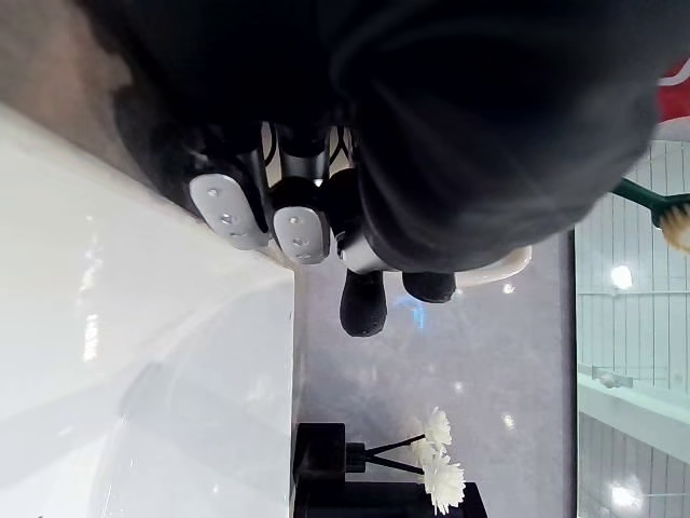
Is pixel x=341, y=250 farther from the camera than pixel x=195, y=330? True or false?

False.

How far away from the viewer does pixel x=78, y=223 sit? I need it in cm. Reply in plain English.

About 8.7cm.

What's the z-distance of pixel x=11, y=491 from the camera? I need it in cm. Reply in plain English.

Close to 12.6cm.

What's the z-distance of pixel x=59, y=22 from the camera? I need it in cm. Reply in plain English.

Pixel x=59, y=22 sits about 6.8cm away.

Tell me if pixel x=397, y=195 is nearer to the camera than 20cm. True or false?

True.

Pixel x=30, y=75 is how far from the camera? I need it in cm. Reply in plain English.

6.8cm, roughly.

